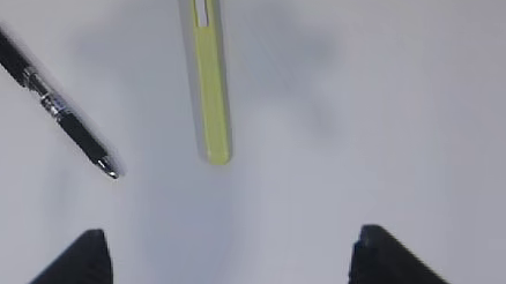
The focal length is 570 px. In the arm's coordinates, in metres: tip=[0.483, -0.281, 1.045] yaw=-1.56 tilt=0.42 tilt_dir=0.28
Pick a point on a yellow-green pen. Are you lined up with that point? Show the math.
Yellow-green pen: pixel (208, 49)
Going straight down, the gripper lands at: (264, 153)
Gap right in the image: about -0.037 m
Gap up in the image: about 0.069 m
Image right, in the arm's axes = (cos(yaw), sin(yaw)) = (cos(-1.56), sin(-1.56)) = (0.011, -1.000)
Image up, in the arm's axes = (-sin(yaw), cos(yaw)) = (1.000, 0.011)
Move = gap right * image right + gap up * image up = -0.037 * (0.011, -1.000) + 0.069 * (1.000, 0.011) = (0.069, 0.038) m
Target = tip + move = (0.483, -0.281) + (0.069, 0.038) = (0.552, -0.243) m
Length of the move = sqrt(0.069^2 + 0.038^2) = 0.079 m
Lined up (within 0.02 m)? 0.079 >= 0.02, so no
